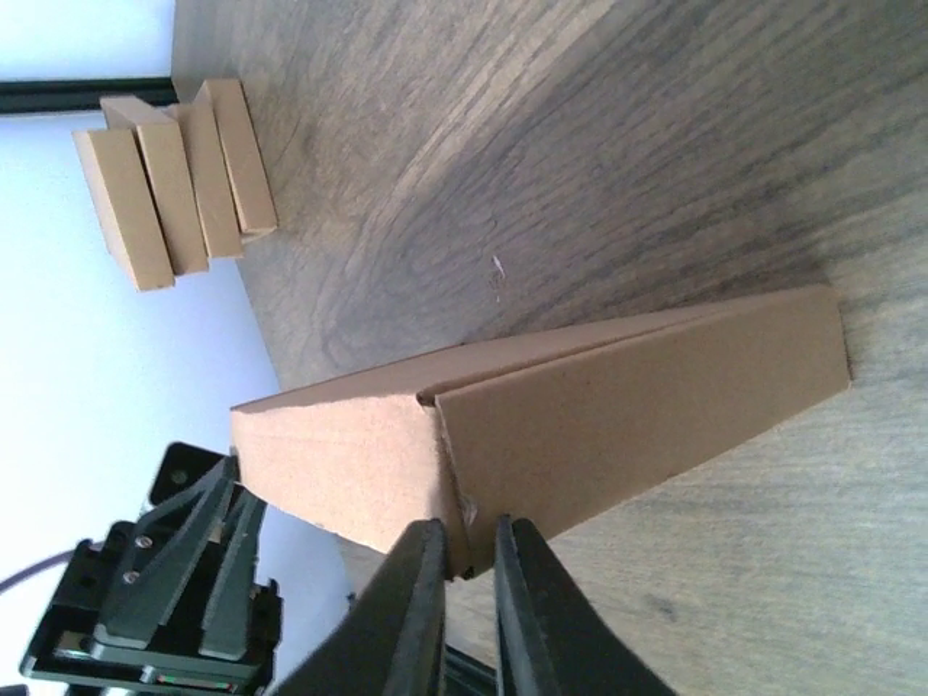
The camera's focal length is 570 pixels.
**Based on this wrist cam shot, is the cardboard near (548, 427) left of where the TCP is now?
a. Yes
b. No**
b.

